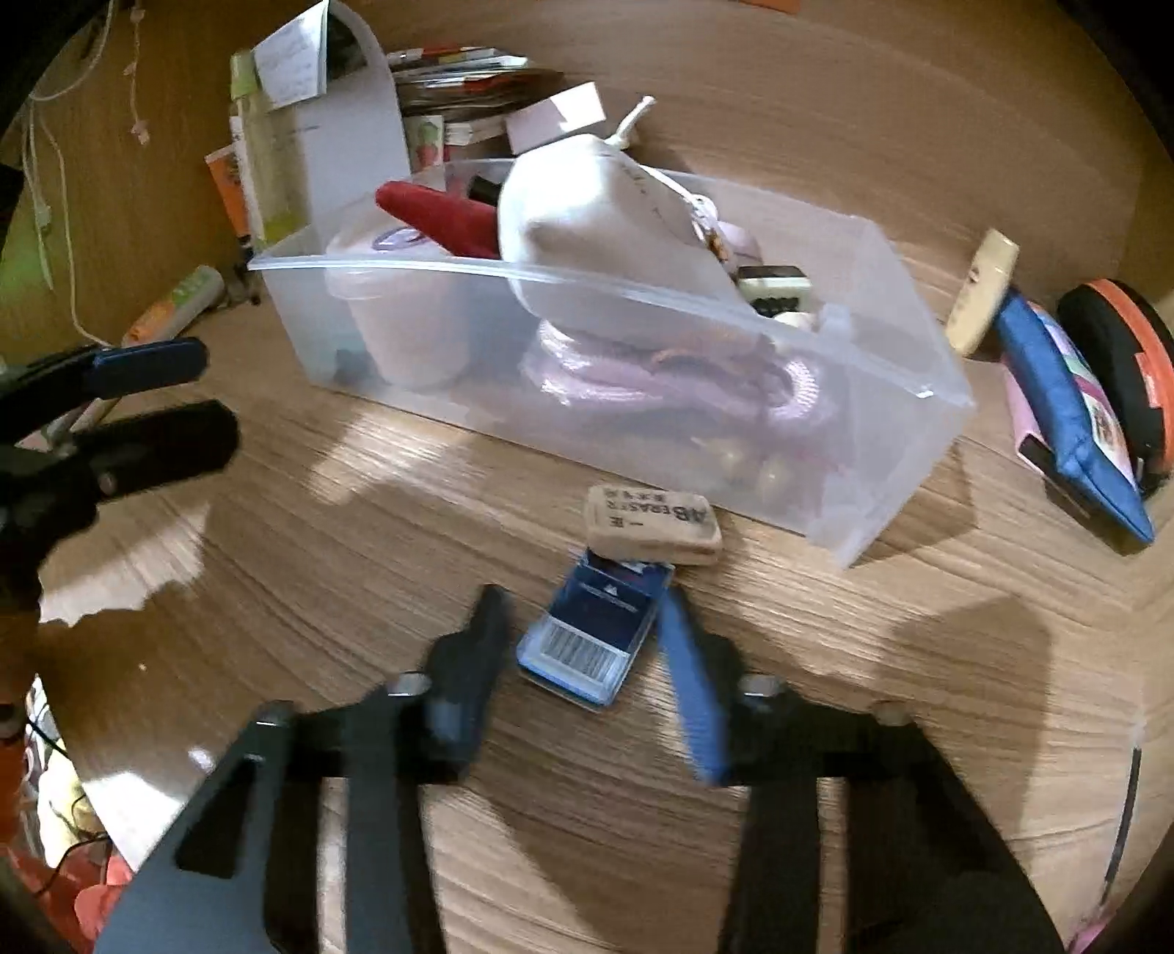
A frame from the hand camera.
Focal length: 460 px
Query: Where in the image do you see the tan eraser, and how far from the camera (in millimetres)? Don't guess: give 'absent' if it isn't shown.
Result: [654, 522], 132 mm
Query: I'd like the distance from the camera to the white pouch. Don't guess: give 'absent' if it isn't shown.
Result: 88 mm.
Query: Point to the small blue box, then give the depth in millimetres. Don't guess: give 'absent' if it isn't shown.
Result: [595, 632], 119 mm
